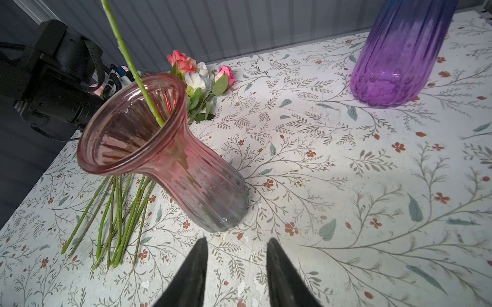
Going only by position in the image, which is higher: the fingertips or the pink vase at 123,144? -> In the image, the pink vase at 123,144 appears higher than the fingertips.
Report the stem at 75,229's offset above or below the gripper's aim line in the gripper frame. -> It's 0.214 m down in the gripper's frame.
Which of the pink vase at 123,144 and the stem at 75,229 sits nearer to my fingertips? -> The pink vase is the closer one.
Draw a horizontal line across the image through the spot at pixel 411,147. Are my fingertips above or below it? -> In the image, the fingertips are below the spot at pixel 411,147.
